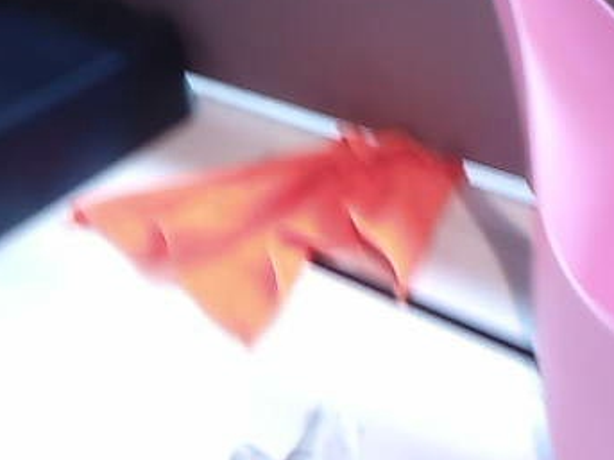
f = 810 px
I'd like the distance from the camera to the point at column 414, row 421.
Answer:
About 44.8 centimeters.
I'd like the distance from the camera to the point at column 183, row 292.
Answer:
About 54.3 centimeters.
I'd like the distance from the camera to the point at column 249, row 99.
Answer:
About 69.3 centimeters.
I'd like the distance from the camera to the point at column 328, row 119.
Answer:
About 64.2 centimeters.
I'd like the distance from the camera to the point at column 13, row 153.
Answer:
About 58.1 centimeters.
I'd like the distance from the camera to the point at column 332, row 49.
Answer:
About 58.8 centimeters.
